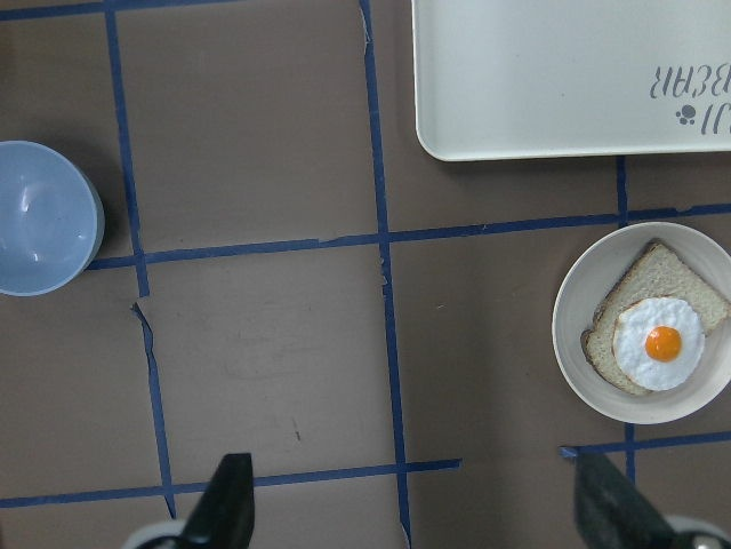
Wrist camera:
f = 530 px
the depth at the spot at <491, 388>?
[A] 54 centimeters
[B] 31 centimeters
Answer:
A
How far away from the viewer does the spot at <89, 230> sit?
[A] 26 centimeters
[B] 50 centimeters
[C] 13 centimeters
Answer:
B
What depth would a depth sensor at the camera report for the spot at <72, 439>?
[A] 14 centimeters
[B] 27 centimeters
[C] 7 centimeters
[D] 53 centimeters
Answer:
D
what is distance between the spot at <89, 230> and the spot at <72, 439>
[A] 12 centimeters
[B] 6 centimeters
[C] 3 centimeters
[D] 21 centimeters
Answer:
D
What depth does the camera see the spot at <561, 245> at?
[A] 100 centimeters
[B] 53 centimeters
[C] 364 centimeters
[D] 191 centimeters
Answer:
B
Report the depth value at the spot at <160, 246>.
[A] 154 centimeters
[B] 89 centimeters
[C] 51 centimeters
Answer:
C
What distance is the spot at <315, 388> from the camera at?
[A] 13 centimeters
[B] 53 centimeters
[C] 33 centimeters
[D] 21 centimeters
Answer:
B
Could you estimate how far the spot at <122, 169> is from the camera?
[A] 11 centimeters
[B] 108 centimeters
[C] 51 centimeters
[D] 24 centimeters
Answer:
C
